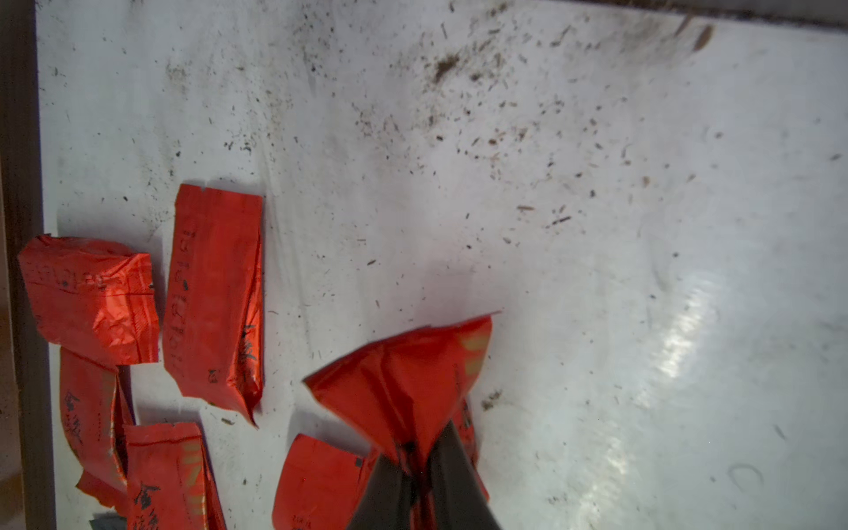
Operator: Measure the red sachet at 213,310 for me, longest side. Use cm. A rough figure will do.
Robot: Maybe 10 cm.
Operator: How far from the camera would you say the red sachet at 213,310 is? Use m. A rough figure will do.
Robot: That's 0.14 m.
